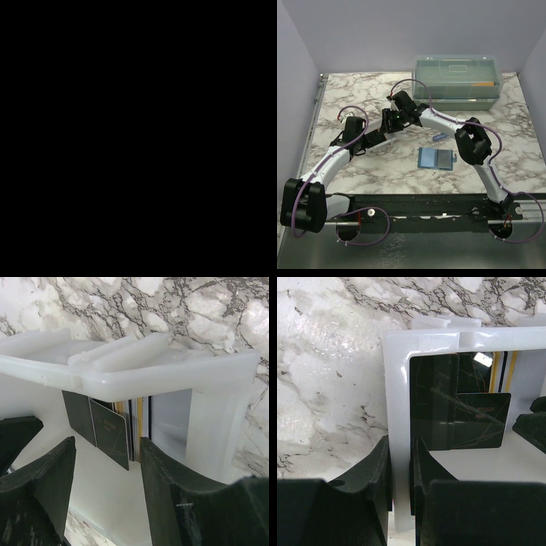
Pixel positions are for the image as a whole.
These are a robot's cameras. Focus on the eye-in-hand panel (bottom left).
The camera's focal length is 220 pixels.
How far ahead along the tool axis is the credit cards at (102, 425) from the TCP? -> 0.035 m in the pointing direction.
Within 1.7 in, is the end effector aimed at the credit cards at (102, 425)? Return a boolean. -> true
